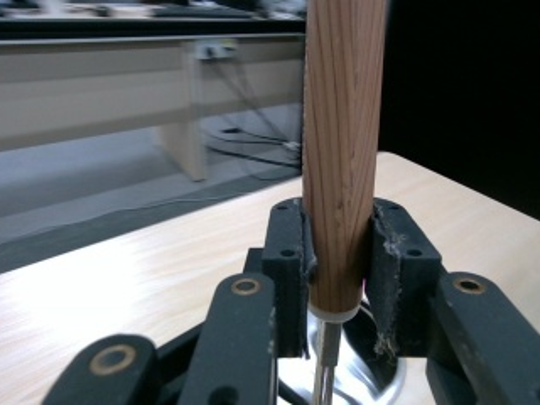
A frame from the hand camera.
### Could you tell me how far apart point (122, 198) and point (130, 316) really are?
1.45 m.

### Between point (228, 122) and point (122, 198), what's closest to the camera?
Point (122, 198).

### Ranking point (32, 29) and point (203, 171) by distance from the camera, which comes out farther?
Point (203, 171).

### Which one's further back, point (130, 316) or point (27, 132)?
Point (27, 132).

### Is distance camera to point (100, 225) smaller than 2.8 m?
Yes.

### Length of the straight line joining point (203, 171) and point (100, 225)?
0.56 m.

